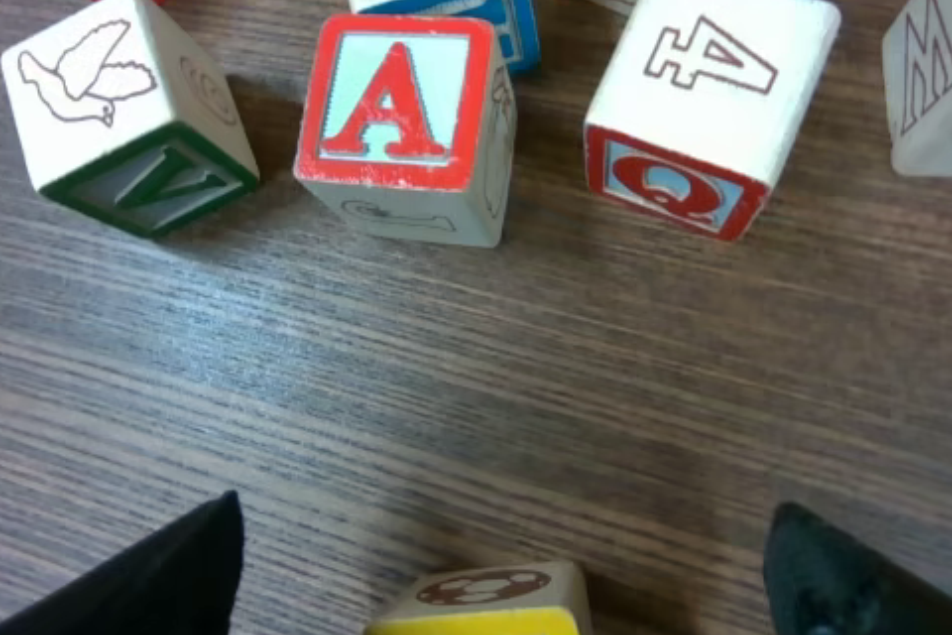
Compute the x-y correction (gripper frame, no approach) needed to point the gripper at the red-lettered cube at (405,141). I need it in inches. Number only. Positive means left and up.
0.6, 2.0

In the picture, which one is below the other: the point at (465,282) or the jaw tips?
the jaw tips

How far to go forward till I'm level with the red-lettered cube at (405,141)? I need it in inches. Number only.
1.3

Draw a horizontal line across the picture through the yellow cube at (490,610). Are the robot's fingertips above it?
yes

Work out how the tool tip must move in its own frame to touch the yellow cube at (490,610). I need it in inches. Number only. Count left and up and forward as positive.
0.1, -0.2, -0.4

